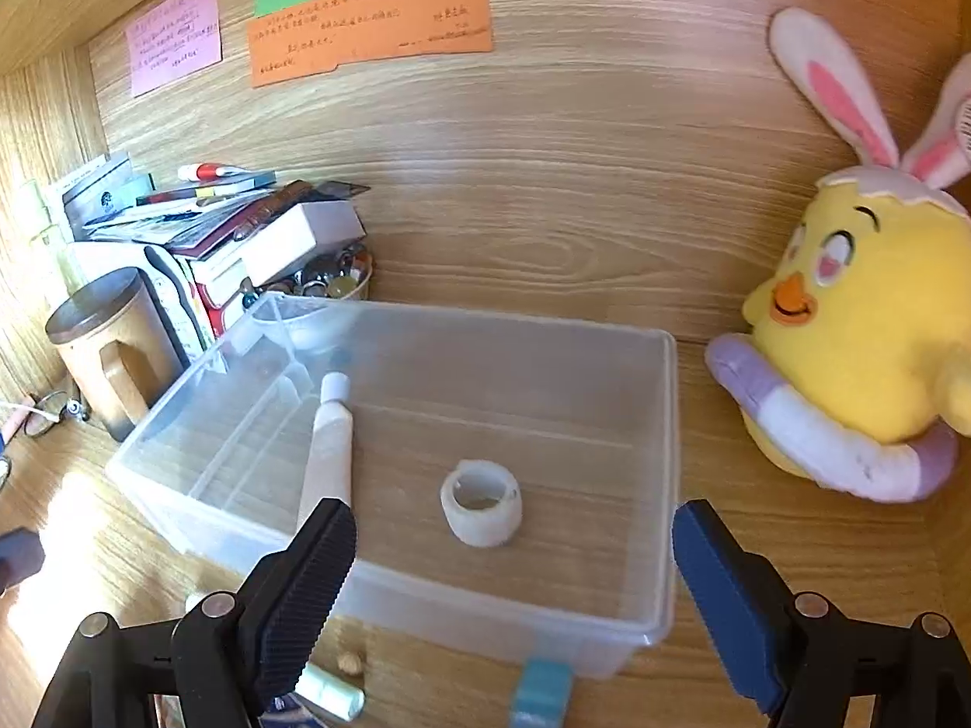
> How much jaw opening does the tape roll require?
Approximately 3.8 centimetres.
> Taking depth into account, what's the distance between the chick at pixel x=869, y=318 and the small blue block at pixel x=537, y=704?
That's roughly 20.5 centimetres.
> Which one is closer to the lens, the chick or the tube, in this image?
The closer one is the chick.
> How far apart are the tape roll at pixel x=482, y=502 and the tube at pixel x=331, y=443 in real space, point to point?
9.9 centimetres
